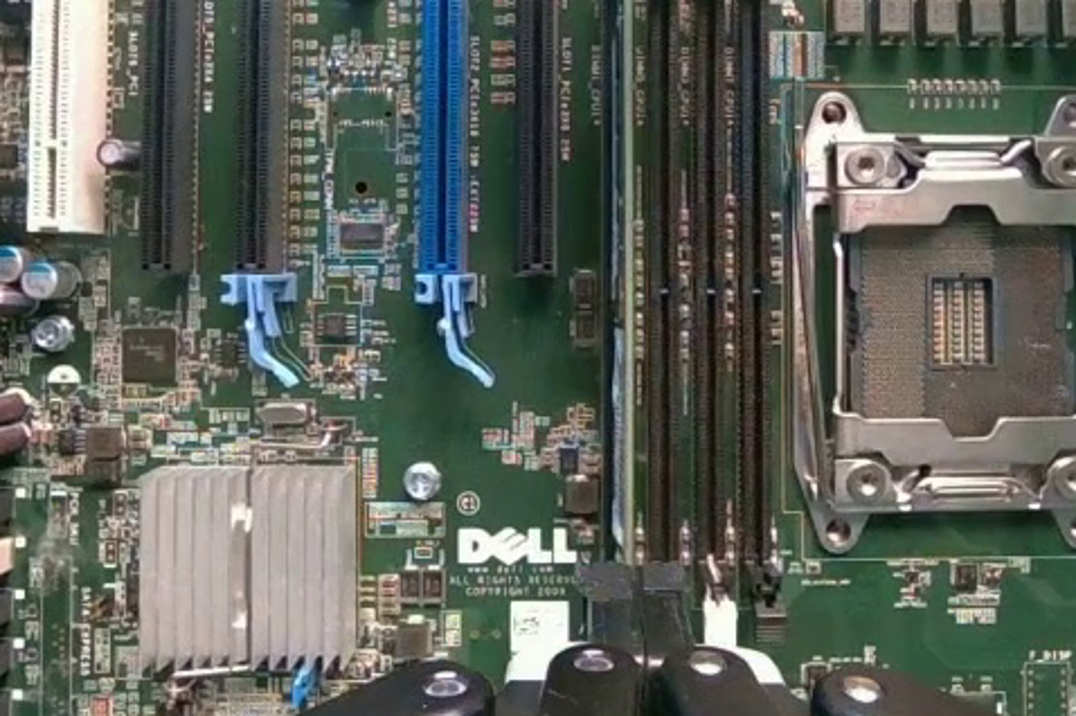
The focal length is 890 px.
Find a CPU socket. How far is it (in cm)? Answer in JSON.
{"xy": [969, 372], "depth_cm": 20.0}
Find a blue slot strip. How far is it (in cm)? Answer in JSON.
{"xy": [444, 282], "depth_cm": 18.9}
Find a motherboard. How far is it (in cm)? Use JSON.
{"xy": [530, 147], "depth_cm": 19.8}
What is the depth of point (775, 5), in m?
0.205
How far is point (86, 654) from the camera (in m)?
0.197
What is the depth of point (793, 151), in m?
0.202
